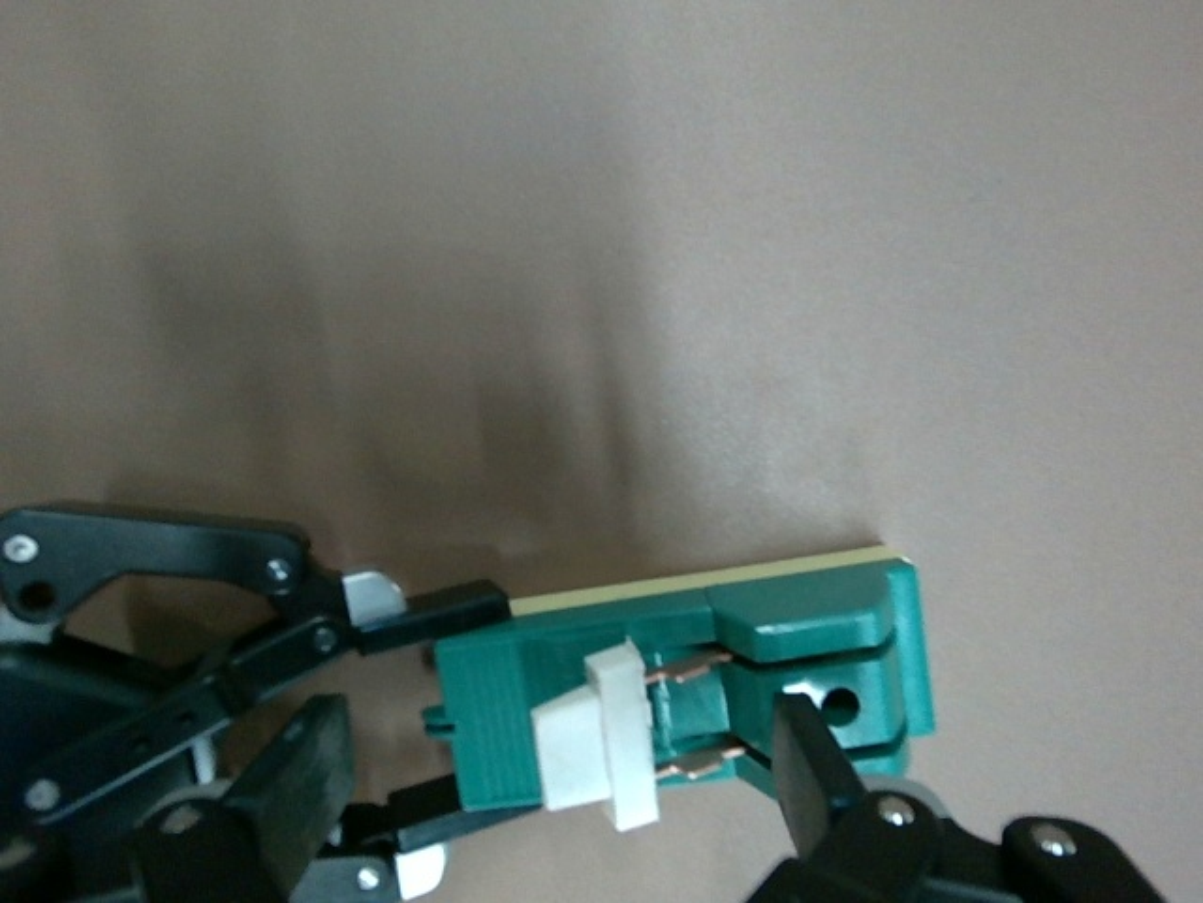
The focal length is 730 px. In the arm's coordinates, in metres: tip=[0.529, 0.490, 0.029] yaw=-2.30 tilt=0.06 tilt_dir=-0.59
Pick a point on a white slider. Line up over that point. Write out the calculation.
White slider: pixel (593, 738)
Where the gripper would land: (558, 719)
Error right in the image ≈ 0.008 m
Error up in the image ≈ -0.001 m
Image right, in the arm's axes = (cos(yaw), sin(yaw)) = (cos(-2.30), sin(-2.30)) = (-0.666, -0.746)
Image up, in the arm's axes = (-sin(yaw), cos(yaw)) = (0.746, -0.666)
Move = error right × image right + error up × image up = 0.008 × (-0.666, -0.746) + (-0.001) × (0.746, -0.666) = (-0.006, -0.005) m
Target = tip + move = (0.529, 0.490) + (-0.006, -0.005) = (0.523, 0.485) m
Distance to move = √((-0.006)² + (-0.005)²) = 0.008 m
Already lined up (within 0.02 m)? 0.008 < 0.02, so yes
